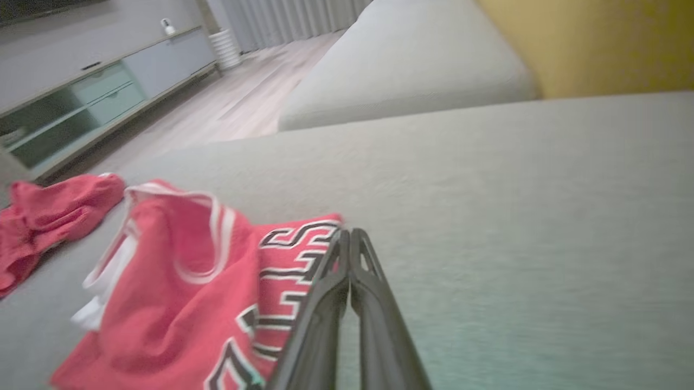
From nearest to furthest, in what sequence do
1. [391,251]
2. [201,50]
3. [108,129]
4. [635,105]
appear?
[391,251] < [635,105] < [108,129] < [201,50]

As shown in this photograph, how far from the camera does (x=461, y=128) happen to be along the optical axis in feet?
1.006

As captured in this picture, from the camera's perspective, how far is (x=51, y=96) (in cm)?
158.7

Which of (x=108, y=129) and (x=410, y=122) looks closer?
(x=410, y=122)

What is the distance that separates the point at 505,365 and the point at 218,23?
4023 millimetres

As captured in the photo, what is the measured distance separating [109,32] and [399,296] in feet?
10.470

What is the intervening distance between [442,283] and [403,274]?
0.026m

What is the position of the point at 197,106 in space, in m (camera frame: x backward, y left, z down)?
(-2.183, 1.236, -0.911)

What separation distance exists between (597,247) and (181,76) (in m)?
3.028

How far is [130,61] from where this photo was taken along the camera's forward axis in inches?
76.15

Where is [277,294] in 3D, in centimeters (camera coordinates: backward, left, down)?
(-17.2, 4.5, 5.0)

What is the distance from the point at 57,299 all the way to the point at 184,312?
25.6cm

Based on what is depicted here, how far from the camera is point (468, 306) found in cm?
16.1

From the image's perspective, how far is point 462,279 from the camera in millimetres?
173

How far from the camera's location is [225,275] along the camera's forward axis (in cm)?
16.0

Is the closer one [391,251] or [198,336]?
[198,336]

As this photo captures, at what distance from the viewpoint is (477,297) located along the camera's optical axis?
16.3cm

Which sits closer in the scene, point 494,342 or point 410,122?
point 494,342

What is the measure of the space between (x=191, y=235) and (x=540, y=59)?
64.7cm

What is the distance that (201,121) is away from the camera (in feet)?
6.094

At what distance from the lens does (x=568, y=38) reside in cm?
40.4

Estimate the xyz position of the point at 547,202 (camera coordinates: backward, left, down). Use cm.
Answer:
(-19.8, -15.2, -1.1)

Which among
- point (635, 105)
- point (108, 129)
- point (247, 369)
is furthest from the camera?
point (108, 129)
